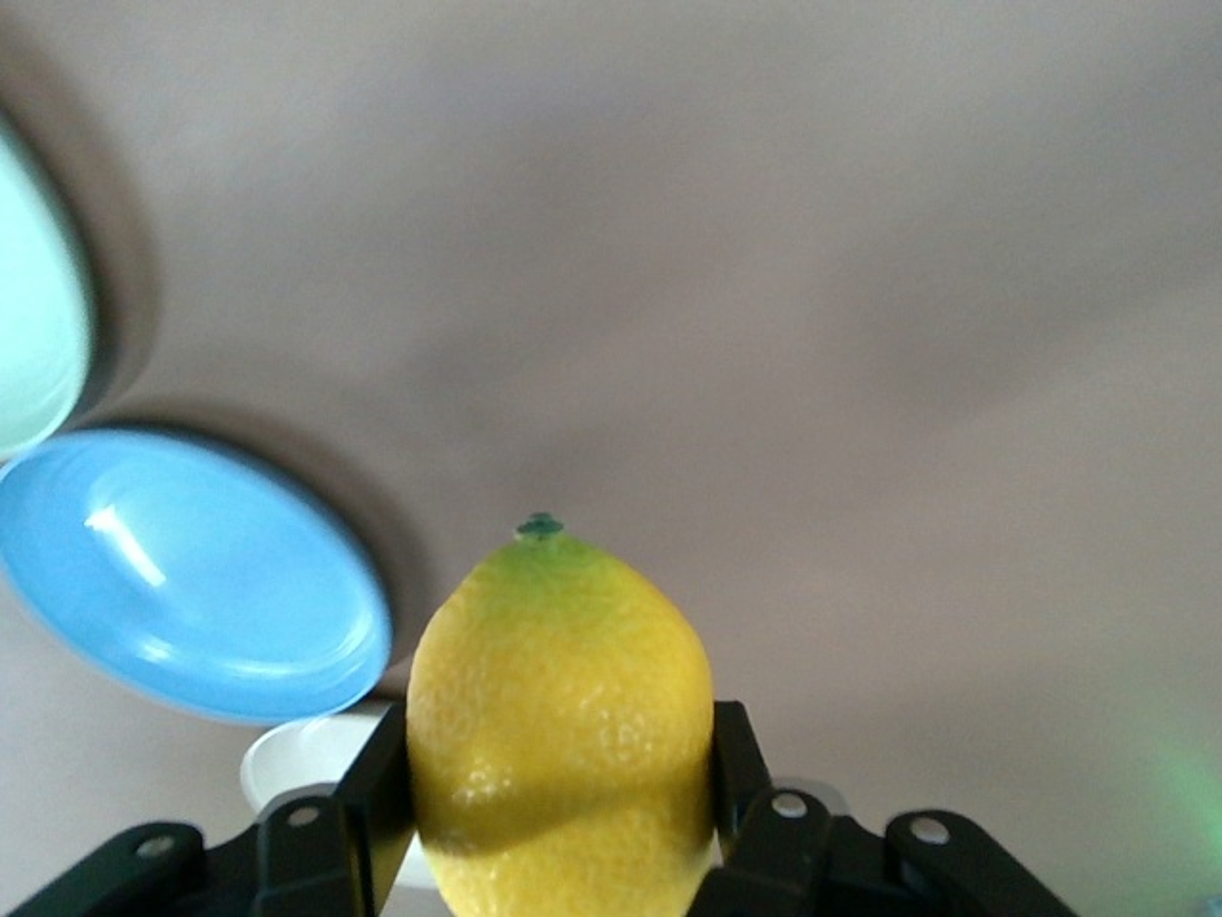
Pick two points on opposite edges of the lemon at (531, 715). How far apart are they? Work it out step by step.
Actual size ≈ 5.6 cm
Opposite edges: (407, 715), (711, 715)
Size in pixels = 711 - 407 = 304 px
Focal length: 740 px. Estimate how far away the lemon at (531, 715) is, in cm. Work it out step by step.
Distance from the camera = focal length × actual size / size in pixels = 740 × 5.6 / 304 = 13.6 cm
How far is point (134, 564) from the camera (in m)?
0.391
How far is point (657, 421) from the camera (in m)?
0.312
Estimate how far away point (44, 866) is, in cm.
64.1
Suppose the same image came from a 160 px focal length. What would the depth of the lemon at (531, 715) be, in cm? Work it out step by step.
Distance from the camera = focal length × actual size / size in pixels = 160 × 5.6 / 304 = 2.9 cm
